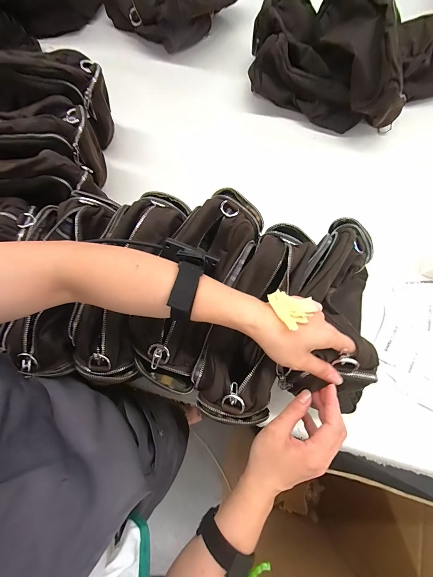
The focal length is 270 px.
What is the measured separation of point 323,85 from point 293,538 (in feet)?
4.222

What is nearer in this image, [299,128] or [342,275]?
[342,275]

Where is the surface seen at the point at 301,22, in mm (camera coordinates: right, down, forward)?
(175, -549, 591)

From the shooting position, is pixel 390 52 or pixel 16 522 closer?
pixel 16 522

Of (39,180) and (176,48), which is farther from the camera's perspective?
(176,48)

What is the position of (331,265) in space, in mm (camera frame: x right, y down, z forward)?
(152, -28, 363)

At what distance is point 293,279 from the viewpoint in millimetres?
344

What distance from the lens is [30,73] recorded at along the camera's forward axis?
475 mm

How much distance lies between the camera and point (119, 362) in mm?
338

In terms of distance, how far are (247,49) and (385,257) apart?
65.4cm

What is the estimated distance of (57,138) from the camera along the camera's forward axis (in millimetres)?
456

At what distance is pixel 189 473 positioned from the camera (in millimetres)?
1009

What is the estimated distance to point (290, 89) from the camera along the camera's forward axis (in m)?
0.590

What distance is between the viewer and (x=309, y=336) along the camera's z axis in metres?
0.280

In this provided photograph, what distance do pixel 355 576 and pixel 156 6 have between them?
156.1cm

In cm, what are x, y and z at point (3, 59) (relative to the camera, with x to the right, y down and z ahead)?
(-37.0, -39.4, 46.6)

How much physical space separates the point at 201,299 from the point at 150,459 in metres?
0.300

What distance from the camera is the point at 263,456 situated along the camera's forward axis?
285mm

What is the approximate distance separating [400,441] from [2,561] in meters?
0.515

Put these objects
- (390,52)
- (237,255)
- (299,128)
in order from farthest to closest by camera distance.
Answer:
(299,128), (390,52), (237,255)

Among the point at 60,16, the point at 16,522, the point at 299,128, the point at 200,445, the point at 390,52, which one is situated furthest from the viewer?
the point at 200,445

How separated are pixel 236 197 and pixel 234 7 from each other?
0.593m

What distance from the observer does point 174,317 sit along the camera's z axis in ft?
0.888
